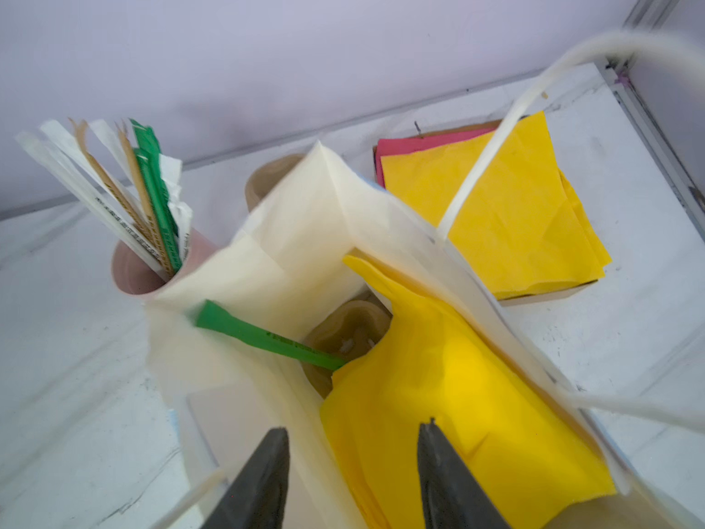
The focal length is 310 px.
> What's the lateral misalignment of the paper bag at pixel (296, 228) relative to the jaws, in centimetres? A rough figure will do. Number only. Positive means right.
-3
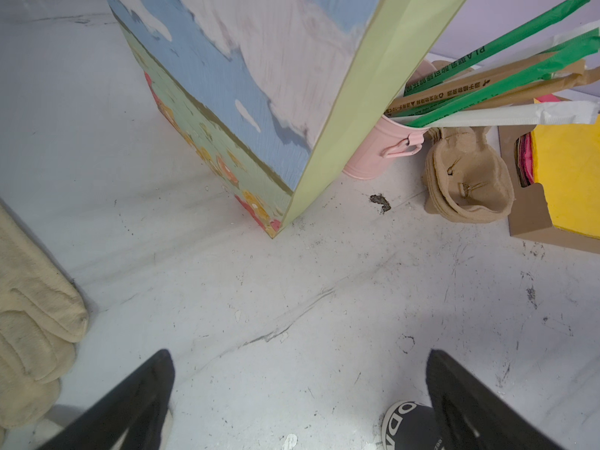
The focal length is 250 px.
> What's the lateral misalignment of the cup at pixel (409, 426) relative to the jaws, in centimetres? A rough figure will do. Number only. Positive means right.
10
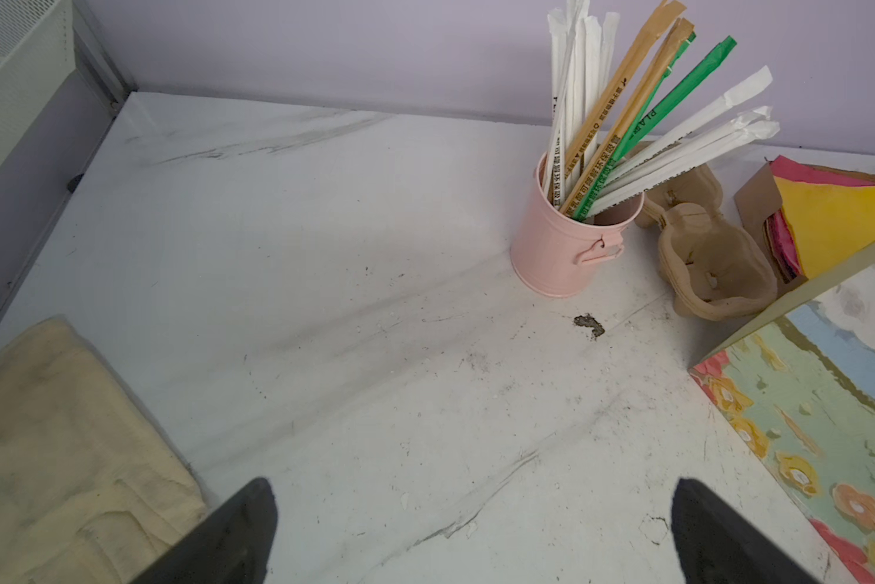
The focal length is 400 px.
> What's the lateral misalignment of the wrapped straws at pixel (628, 112) relative to the jaws, in centimetres? A rough figure will do. Number only. Use signs: + is right.
12
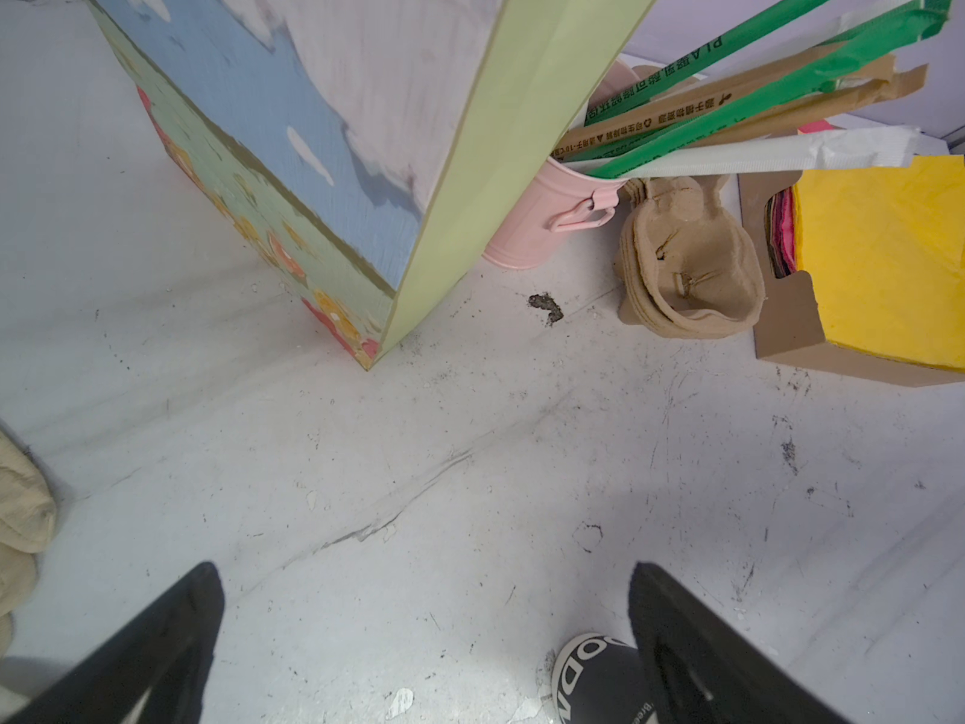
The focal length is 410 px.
> What's the lateral misalignment of the pink cup at pixel (526, 231) relative to the jaws, in centimetres? A rough figure will do. Number only. Count right as positive.
7
